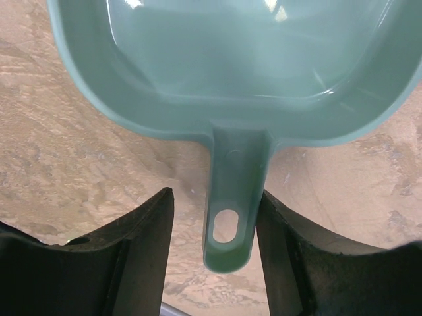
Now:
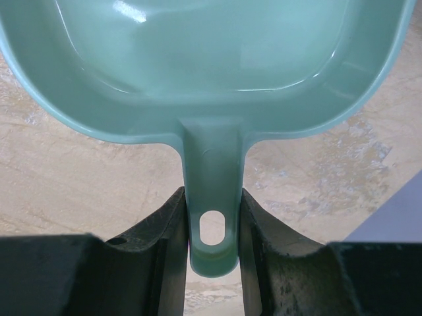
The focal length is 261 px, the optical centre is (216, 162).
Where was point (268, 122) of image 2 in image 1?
moved
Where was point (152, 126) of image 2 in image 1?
moved
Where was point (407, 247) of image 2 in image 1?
on the gripper
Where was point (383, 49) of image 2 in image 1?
moved
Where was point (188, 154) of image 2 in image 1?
moved
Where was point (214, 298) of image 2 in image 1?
[242, 299]
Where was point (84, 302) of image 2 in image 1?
on the gripper
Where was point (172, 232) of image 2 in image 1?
on the gripper
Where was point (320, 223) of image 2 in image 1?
hidden
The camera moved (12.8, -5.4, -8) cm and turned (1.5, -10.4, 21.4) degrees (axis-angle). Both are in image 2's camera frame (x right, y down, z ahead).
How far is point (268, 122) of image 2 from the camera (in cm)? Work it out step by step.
Same point in image 1: it moved, so can't triangulate
Depth: about 10.7 cm
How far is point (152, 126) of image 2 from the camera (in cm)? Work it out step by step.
Same point in image 1: it moved, so can't triangulate
Depth: about 10.6 cm
